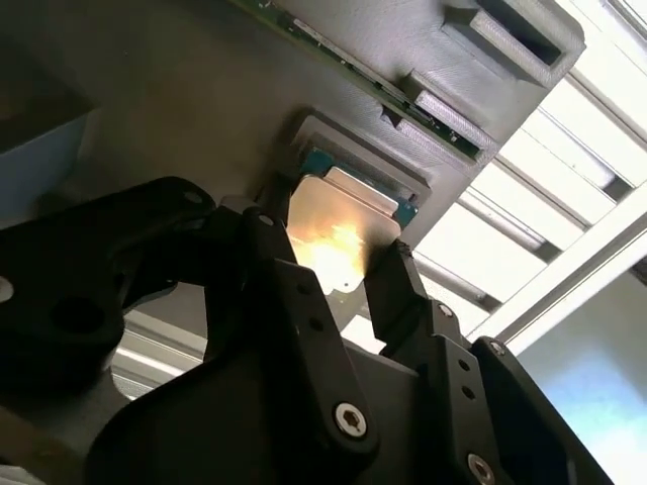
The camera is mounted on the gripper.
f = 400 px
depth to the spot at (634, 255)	19.7 centimetres
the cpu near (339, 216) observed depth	14.1 centimetres
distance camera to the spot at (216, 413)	6.3 centimetres
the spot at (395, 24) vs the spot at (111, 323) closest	the spot at (111, 323)
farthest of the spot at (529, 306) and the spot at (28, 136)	the spot at (529, 306)
